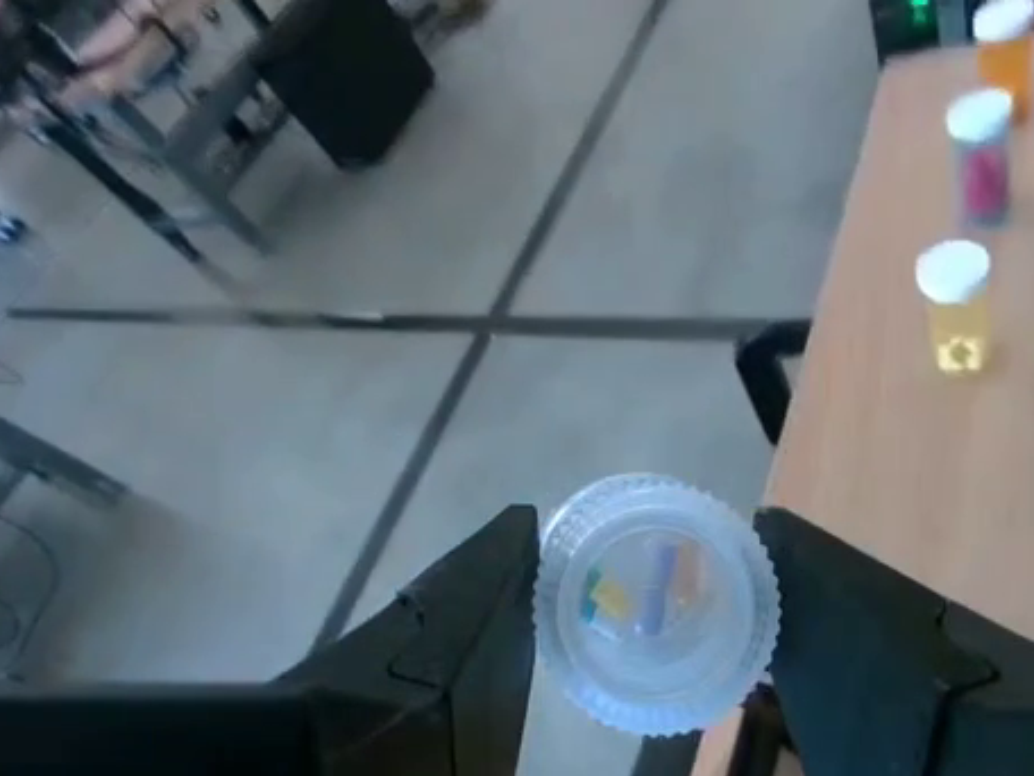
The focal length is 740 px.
Can you estimate how wide the yellow bottle at (953,264) actually is? Reply in plain English.
Width-wise, the yellow bottle at (953,264) comes in at 2.4 cm.
Distance of the yellow bottle at (953,264) from the lens? Reply in plain English.
From where the picture was taken, the yellow bottle at (953,264) is about 28.3 cm away.
